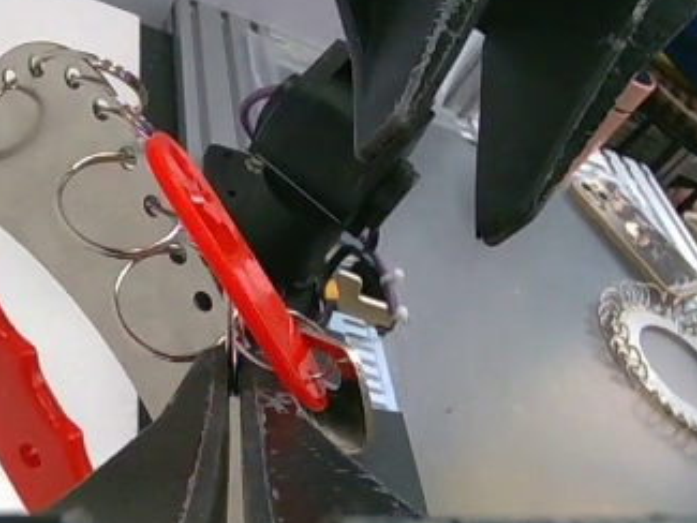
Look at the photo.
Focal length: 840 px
In this image, the depth of the spot at column 414, row 401 is roughly fifty-two centimetres.
Between the metal plate near column 56, row 221 and the spot at column 322, row 474, the distance is nine centimetres.
The depth of the spot at column 322, row 474 is nine centimetres.
The metal plate near column 56, row 221 is at a depth of sixteen centimetres.
The estimated depth of the spot at column 239, row 37 from the camera is seventy-three centimetres.
